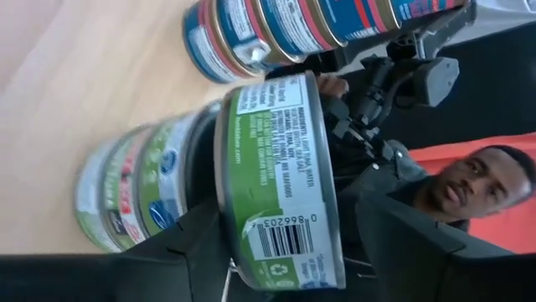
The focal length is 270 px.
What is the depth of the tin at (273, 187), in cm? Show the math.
Physical size ≈ 3.5 cm
Edge pixels: (218, 195), (332, 179)
Size in pixels = √((332 − 218)² + (195 − 179)²) = 115 px
Depth = focal length × physical size ÷ size in pixels = 270 × 3.5 ÷ 115 = 8.2 cm
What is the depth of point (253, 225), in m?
0.08
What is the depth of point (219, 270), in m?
0.08
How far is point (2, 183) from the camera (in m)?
0.13
